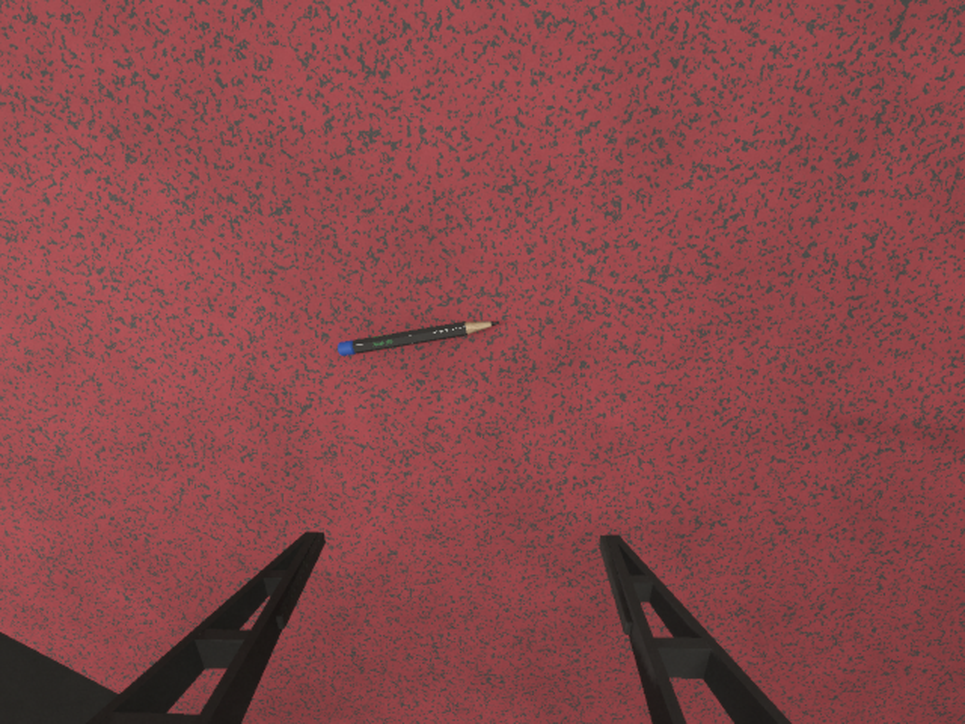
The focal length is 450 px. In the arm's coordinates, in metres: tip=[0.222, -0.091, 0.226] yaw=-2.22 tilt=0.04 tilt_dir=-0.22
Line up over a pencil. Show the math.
Pencil: at (412, 337)
Going straight down, the gripper lands at: (481, 378)
Gap right in the image: about -0.035 m
Gap up in the image: about 0.026 m
Image right, in the arm's axes = (cos(yaw), sin(yaw)) = (cos(-2.22), sin(-2.22)) = (-0.605, -0.797)
Image up, in the arm's axes = (-sin(yaw), cos(yaw)) = (0.797, -0.605)
Move = gap right * image right + gap up * image up = -0.035 * (-0.605, -0.797) + 0.026 * (0.797, -0.605) = (0.042, 0.012) m
New position = tip + move = (0.222, -0.091) + (0.042, 0.012) = (0.264, -0.079) m
Distance to move = sqrt(0.042^2 + 0.012^2) = 0.044 m
Lined up before the move (within 0.02 m)? 0.044 >= 0.02, so no
